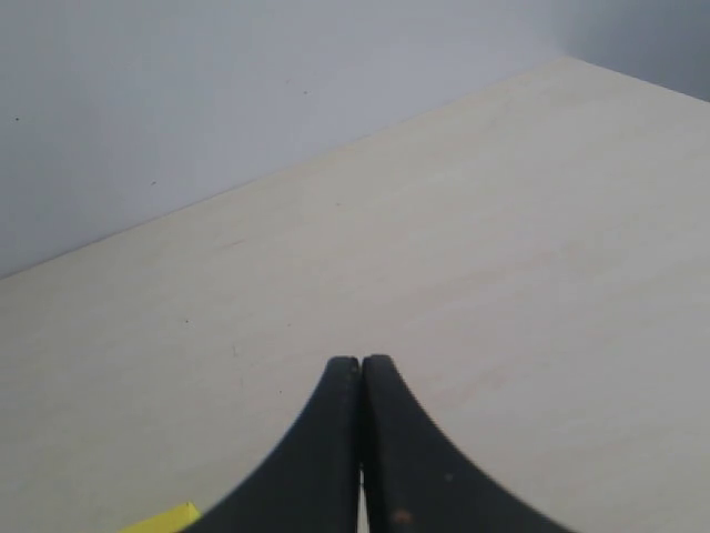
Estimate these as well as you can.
The camera sees the surface at column 178, row 198 at a depth of 26.1 in.
The camera sees the surface at column 432, row 488 at a depth of 2.7 in.
The camera sees the grey wall at column 277, row 89 at a depth of 24.7 in.
The camera sees the surface at column 418, row 156 at a depth of 23.3 in.
The camera sees the surface at column 690, row 433 at a depth of 10.3 in.
The camera sees the surface at column 575, row 401 at a depth of 11.6 in.
By my estimate, the surface at column 578, row 379 is 12.0 in from the camera.
The camera is separated from the surface at column 630, row 331 by 12.7 in.
